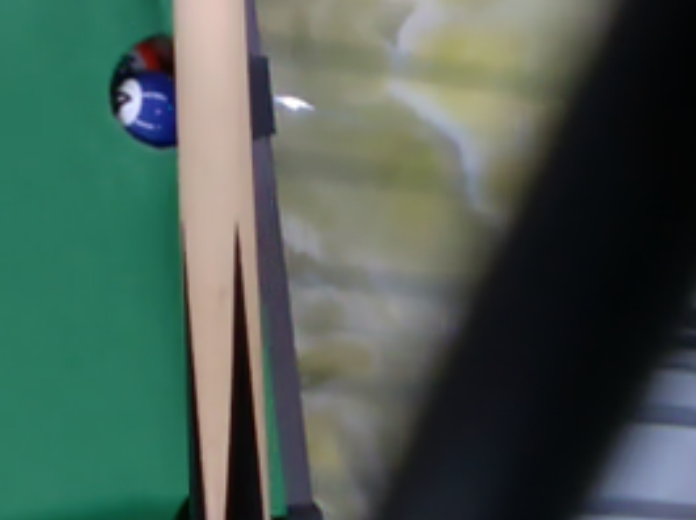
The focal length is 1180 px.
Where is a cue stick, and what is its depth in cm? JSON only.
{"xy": [206, 185], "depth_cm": 16.6}
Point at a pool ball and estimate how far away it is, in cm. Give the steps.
Pixel: (145, 116)
Endpoints: (144, 74), (144, 140)
Apparent span = 140 − 74 = 66 px
Real span ≈ 2.0 cm
Depth = focal length × real span / apparent span = 1180 × 2.0 / 66 = 35.8 cm
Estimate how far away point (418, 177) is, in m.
0.446
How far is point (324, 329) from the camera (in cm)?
45.3
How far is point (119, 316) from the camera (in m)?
0.384
